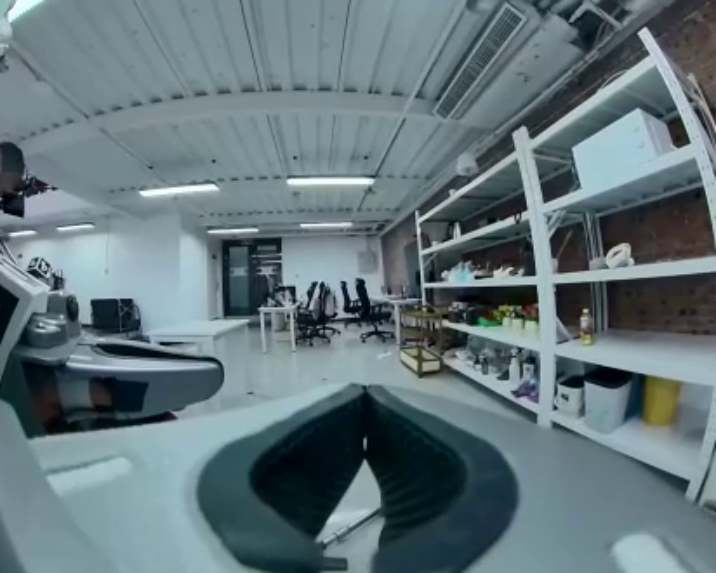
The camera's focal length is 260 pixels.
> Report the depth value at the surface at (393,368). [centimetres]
I'd say 312.8 cm.
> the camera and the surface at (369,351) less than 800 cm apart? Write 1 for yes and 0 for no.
1
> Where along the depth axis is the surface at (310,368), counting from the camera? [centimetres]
332.9 cm.
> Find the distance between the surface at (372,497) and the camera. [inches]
Roughly 49.9 in.
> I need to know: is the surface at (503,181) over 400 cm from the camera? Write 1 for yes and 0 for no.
0
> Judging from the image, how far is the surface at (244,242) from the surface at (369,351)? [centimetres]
I'd say 373.5 cm.
